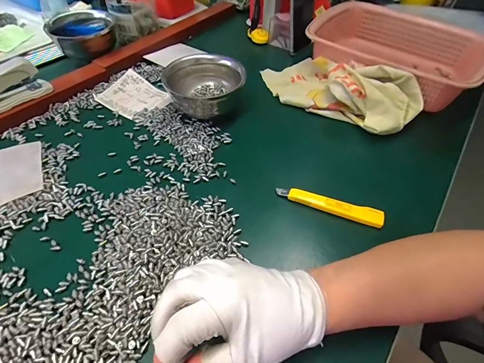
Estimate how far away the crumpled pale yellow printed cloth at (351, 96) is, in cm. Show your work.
Opposite edges: (260, 71), (417, 115)
Actual span across the line of sight: about 27.2 cm
Span in the image = sqrt((417 - 260)^2 + (115 - 71)^2) = 163 px
Focal length: about 280 px
Depth = focal length * actual span / span in the image = 280 * 27.2 / 163 = 46.7 cm
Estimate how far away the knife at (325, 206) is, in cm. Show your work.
Opposite edges: (275, 191), (385, 220)
Actual span across the line of sight: about 14.0 cm
Span in the image = sqrt((385 - 275)^2 + (220 - 191)^2) = 114 px
Depth = focal length * actual span / span in the image = 280 * 14.0 / 114 = 34.4 cm
